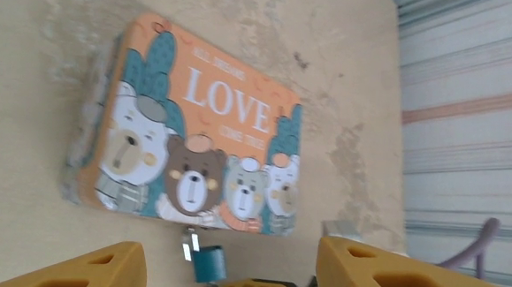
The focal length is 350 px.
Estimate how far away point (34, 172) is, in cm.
23.2
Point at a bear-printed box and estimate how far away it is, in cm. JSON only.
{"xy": [187, 138], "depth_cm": 23.0}
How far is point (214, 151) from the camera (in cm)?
24.5
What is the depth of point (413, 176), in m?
0.682
